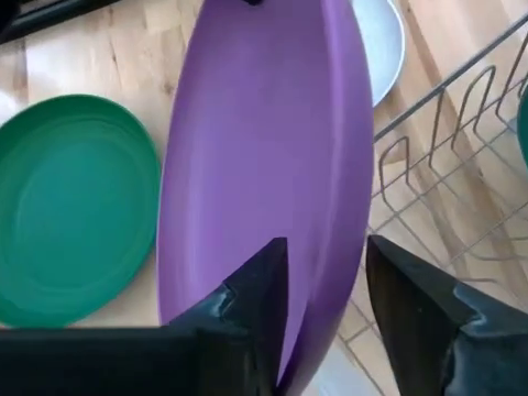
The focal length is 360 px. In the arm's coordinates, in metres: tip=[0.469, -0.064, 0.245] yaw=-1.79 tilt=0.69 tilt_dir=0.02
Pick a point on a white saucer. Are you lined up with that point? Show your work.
White saucer: at (382, 44)
Going straight down, the gripper lands at: (328, 259)
Offset right in the image ≈ 0.043 m
Offset up in the image ≈ 0.253 m
Image right, in the arm's axes = (cos(yaw), sin(yaw)) = (cos(-1.79), sin(-1.79)) = (-0.217, -0.976)
Image up, in the arm's axes = (-sin(yaw), cos(yaw)) = (0.976, -0.217)
Move = offset right * image right + offset up * image up = 0.043 * (-0.217, -0.976) + 0.253 * (0.976, -0.217) = (0.238, -0.097) m
New position = tip + move = (0.469, -0.064) + (0.238, -0.097) = (0.707, -0.161) m
Length of the move = sqrt(0.238^2 + (-0.097)^2) = 0.257 m
Lined up (within 0.02 m)? 0.257 >= 0.02, so no
